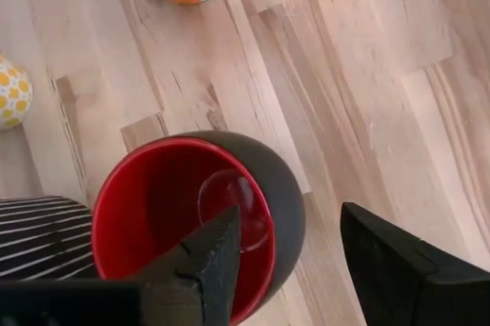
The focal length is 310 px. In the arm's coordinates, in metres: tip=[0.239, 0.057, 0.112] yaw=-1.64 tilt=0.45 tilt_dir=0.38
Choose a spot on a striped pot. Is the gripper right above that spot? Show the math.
Striped pot: at (22, 240)
Spot straight below the gripper: (306, 203)
Offset right in the image ≈ -0.176 m
Offset up in the image ≈ -0.026 m
Image right, in the arm's axes = (cos(yaw), sin(yaw)) = (cos(-1.64), sin(-1.64)) = (-0.069, -0.998)
Image up, in the arm's axes = (-sin(yaw), cos(yaw)) = (0.998, -0.069)
Move = offset right · image right + offset up · image up = -0.176 · (-0.069, -0.998) + (-0.026) · (0.998, -0.069) = (-0.014, 0.177) m
New position = tip + move = (0.239, 0.057) + (-0.014, 0.177) = (0.225, 0.234) m
Distance to move = √((-0.014)² + 0.177²) = 0.178 m
Lined up (within 0.02 m)? 0.178 ≥ 0.02, so no
